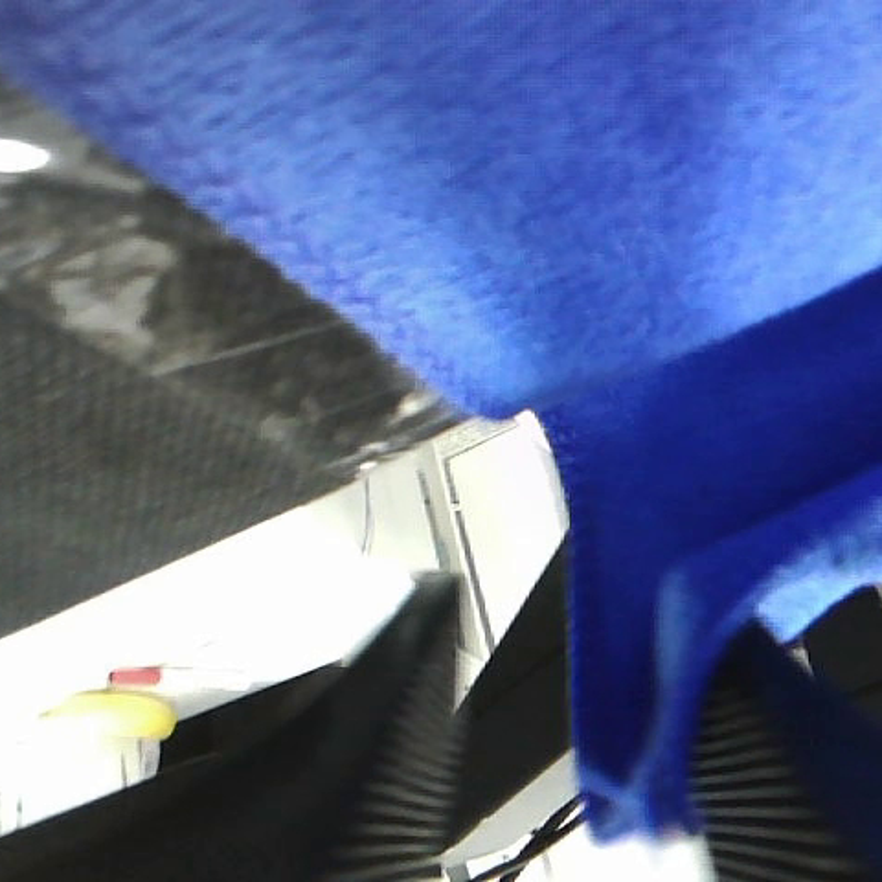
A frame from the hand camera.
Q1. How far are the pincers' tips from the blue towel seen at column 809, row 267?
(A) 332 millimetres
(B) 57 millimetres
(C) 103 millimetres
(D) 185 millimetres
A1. (B)

